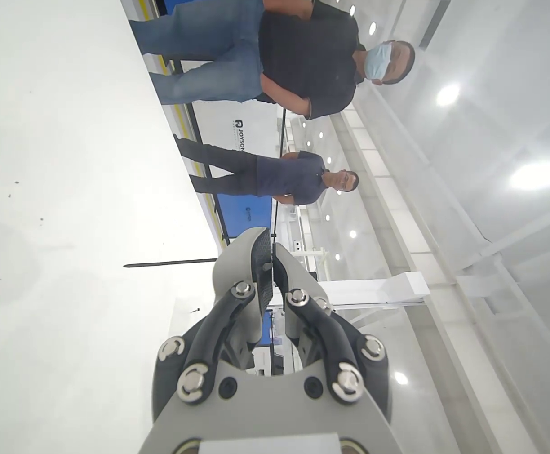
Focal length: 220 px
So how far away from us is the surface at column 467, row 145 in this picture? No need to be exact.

I'd estimate 2.2 metres.

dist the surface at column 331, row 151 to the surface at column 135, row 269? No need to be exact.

Close to 5.7 metres.

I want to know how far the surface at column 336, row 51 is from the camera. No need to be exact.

Somewhere near 0.9 metres.

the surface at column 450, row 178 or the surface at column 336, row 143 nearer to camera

I'd say the surface at column 450, row 178.

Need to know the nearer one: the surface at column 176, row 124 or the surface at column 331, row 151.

The surface at column 176, row 124 is the nearer one.

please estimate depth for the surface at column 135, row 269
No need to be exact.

Looks like 0.3 metres.

